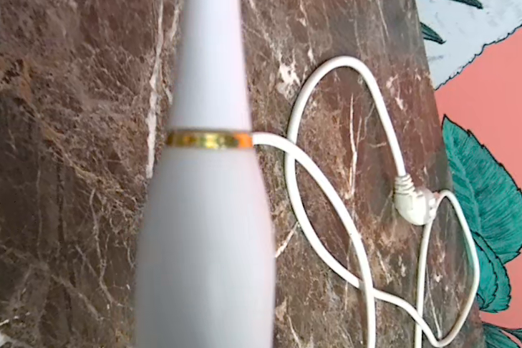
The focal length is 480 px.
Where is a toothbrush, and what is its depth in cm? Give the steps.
Pixel: (204, 256)
Edges: (140, 232), (272, 236)
Size in the image = √((272 - 140)² + (236 - 232)²) = 132 px
True size ≈ 2.0 cm
Depth = focal length · true size / size in the image = 480 · 2.0 / 132 = 7.3 cm
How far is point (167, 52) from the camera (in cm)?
25.2
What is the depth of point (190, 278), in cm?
7.0
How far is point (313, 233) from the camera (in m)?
0.368
